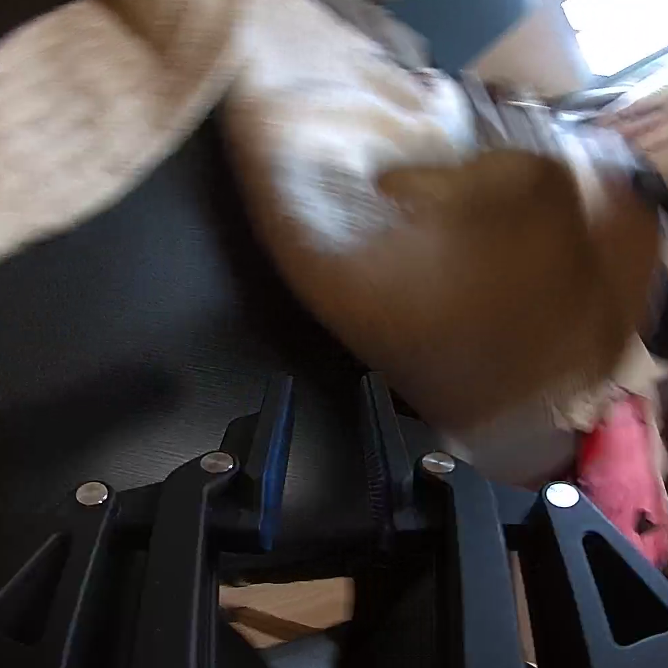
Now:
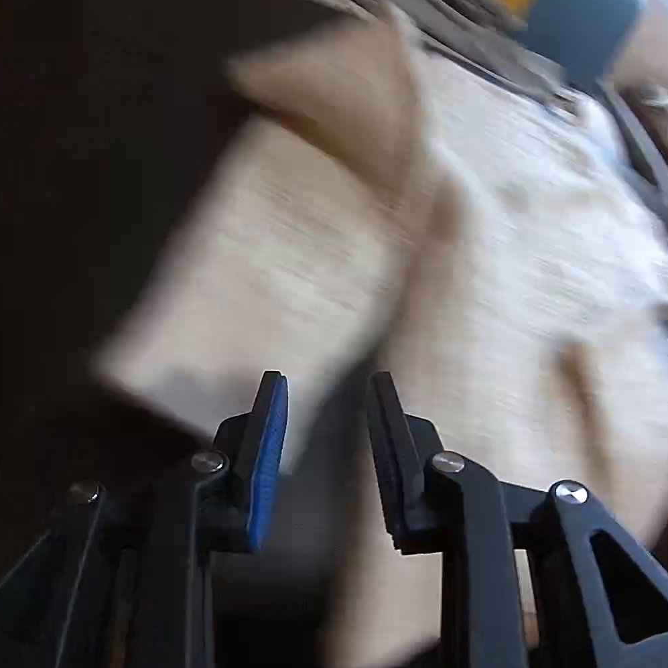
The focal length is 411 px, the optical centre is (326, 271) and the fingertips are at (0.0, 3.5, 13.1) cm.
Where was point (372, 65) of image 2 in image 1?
out of view
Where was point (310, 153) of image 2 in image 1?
[113, 28]
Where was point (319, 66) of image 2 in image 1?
out of view
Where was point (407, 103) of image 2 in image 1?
out of view
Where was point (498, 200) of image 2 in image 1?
[307, 106]
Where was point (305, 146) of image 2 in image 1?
[112, 21]
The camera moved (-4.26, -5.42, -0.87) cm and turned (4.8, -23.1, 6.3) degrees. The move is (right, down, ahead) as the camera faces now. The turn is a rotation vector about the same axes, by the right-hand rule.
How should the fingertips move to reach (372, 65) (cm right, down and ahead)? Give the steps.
Same point in image 1: out of view, so can't triangulate
Depth by eye ≈ 21.7 cm
Right of the camera ≈ 2.7 cm
Down from the camera ≈ -12.0 cm
Offset = (right, down, depth) − fingertips = (2.7, -12.0, 21.7) − (0.0, 3.5, 13.1) = (2.7, -15.5, 8.6) cm
Would closing now pinch that exact spot? no
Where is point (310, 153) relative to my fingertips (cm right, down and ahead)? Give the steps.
Same point in image 1: (113, 28)
Lens distortion: too large to triangulate
Depth by eye ≈ 24.2 cm
Right of the camera ≈ -1.0 cm
Down from the camera ≈ -7.1 cm
Offset = (right, down, depth) − fingertips = (-1.0, -7.1, 24.2) − (0.0, 3.5, 13.1) = (-1.0, -10.6, 11.1) cm
Would closing now pinch that exact spot? no
